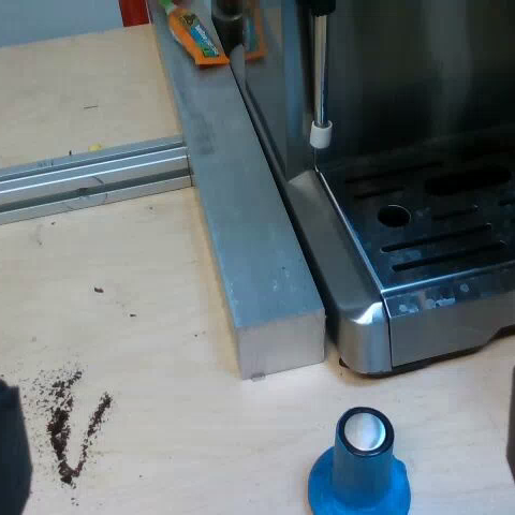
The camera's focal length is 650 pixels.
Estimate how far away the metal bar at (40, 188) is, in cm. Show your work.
Actual span ≈ 3.9 cm
Edges: (36, 163), (46, 214)
Span in the image = √((46 − 36)² + (214 − 163)²) = 52 px
Depth = focal length × actual span ÷ span in the image = 650 × 3.9 ÷ 52 = 48.8 cm
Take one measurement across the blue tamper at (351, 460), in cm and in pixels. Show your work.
Actual span ≈ 4.1 cm
Edges: (317, 460), (399, 460)
Span in the image = 399 − 317 = 82 px
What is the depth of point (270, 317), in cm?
35.4
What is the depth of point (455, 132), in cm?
43.5
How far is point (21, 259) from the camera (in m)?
0.47
